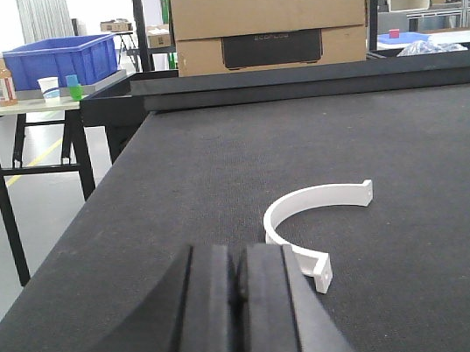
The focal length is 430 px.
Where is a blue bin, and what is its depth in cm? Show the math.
Position in the image: (87, 57)
Opposite edges: (8, 67), (115, 57)
Size in pixels = √((115 − 8)² + (67 − 57)²) = 107 px
True size ≈ 43.8 cm
Distance = focal length × true size ÷ size in pixels = 430 × 43.8 ÷ 107 = 176.0 cm
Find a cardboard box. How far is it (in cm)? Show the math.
Position in the image: (301, 19)
Opposite edges: (172, 31), (365, 14)
Size in pixels = √((365 − 172)² + (31 − 14)²) = 194 px
True size ≈ 46.0 cm
Distance = focal length × true size ÷ size in pixels = 430 × 46.0 ÷ 194 = 102.0 cm
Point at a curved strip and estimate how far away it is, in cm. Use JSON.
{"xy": [314, 264], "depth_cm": 37.0}
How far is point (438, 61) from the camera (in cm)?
103.2
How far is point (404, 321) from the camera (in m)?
0.318
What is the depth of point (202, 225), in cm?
49.5
